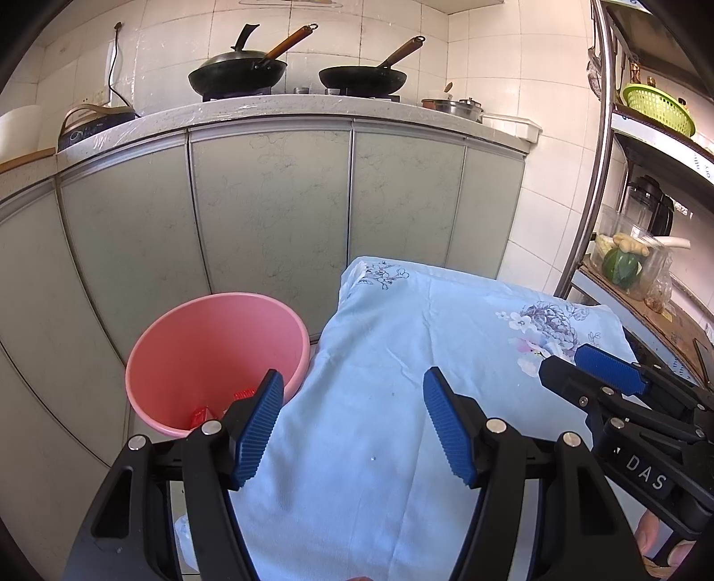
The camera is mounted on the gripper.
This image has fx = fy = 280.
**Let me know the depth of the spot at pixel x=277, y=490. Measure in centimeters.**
16.2 centimeters, roughly.

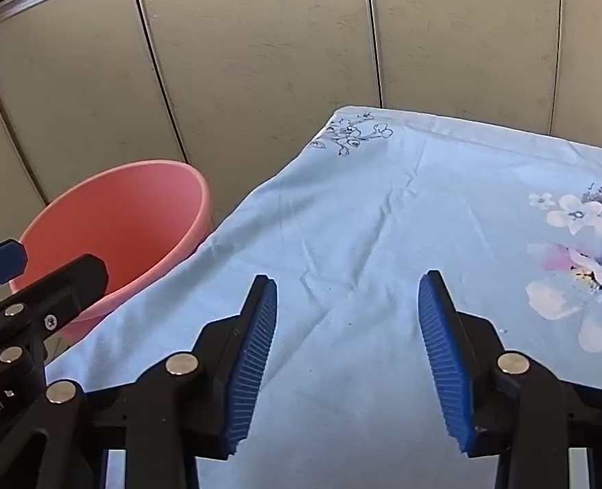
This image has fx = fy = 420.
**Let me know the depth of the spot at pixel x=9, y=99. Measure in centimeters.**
67.5 centimeters, roughly.

